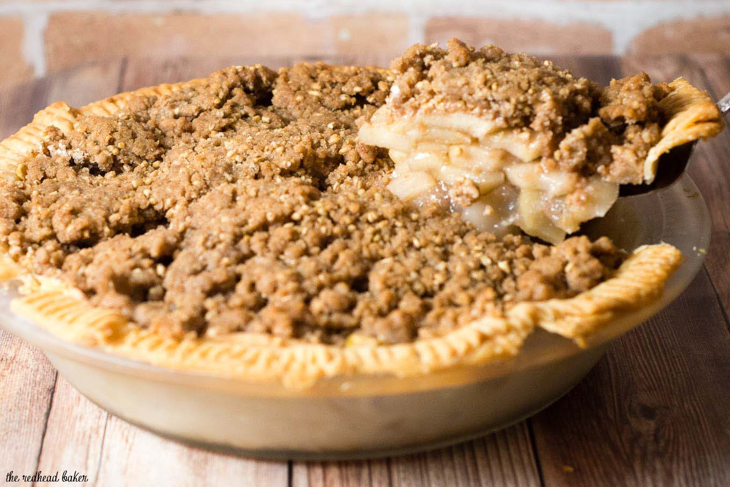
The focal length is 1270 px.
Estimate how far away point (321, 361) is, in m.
0.368
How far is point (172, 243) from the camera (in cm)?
41.7
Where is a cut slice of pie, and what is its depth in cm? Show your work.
Position in the image: (525, 136)
Edges: (359, 133), (715, 133)
Size in the image = 715 - 359 = 356 px
Actual size ≈ 12.0 cm
Distance = focal length × actual size / size in the image = 1270 × 12.0 / 356 = 42.8 cm
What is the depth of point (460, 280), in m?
0.400
